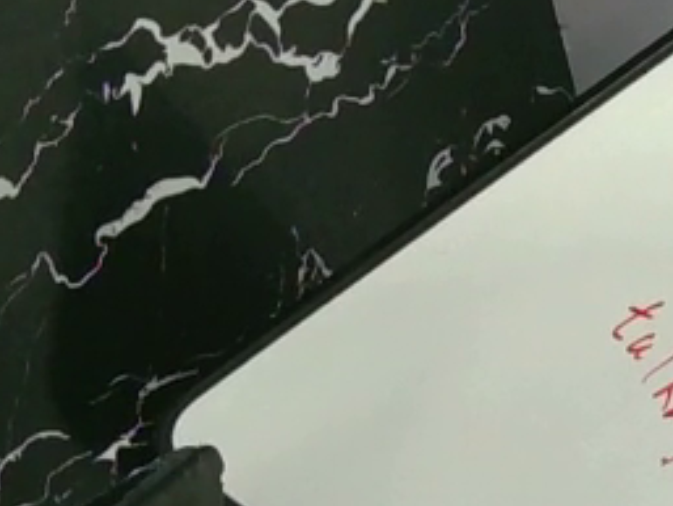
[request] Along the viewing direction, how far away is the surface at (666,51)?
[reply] about 0.328 m
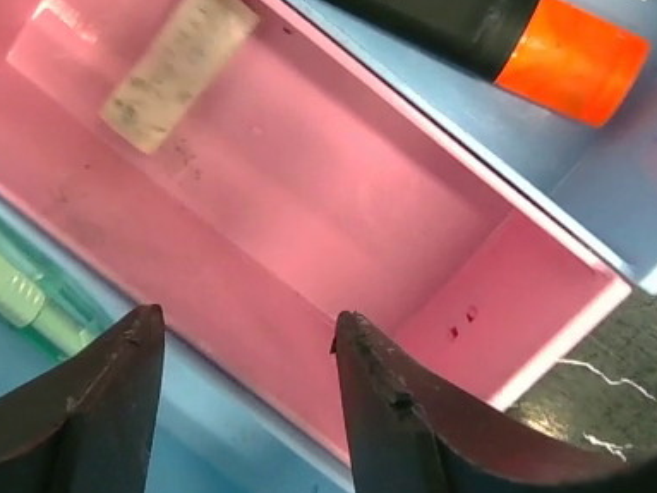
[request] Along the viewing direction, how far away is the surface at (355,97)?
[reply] about 0.205 m
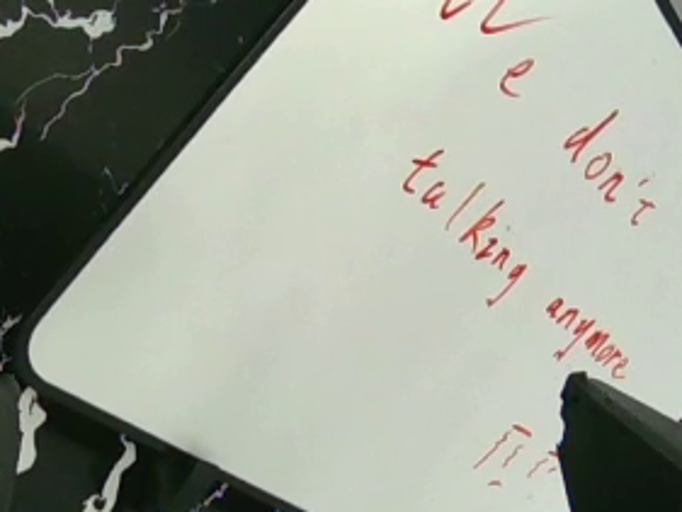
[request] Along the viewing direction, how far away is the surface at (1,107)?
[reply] about 0.394 m
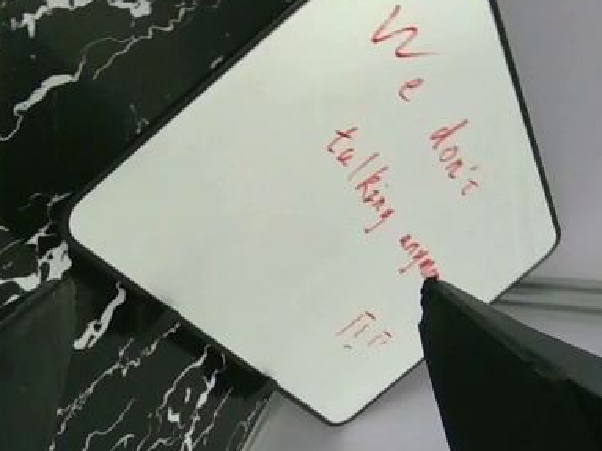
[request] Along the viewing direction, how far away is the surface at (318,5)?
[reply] about 0.340 m
